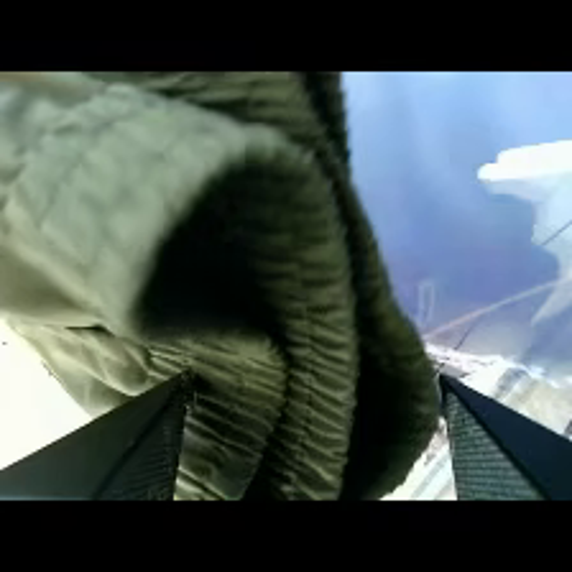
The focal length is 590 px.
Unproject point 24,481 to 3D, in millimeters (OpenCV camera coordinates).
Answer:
(-39, 29, 102)

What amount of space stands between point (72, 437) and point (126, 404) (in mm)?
21

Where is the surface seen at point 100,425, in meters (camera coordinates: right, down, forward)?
(-0.032, 0.023, 0.126)

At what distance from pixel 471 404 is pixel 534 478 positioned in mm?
31

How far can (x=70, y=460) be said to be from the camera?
0.357 ft

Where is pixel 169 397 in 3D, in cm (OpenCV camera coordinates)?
(-2.0, 2.0, 14.4)

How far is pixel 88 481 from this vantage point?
0.104 meters

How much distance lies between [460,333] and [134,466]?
0.389 feet

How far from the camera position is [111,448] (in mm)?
115

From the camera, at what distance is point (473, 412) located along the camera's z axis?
13.6 centimetres

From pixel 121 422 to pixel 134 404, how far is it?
1.1 centimetres

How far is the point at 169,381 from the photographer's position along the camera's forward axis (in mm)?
154

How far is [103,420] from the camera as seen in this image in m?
0.128

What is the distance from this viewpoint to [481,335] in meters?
0.188

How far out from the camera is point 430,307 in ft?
0.634

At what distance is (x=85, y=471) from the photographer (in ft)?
0.346
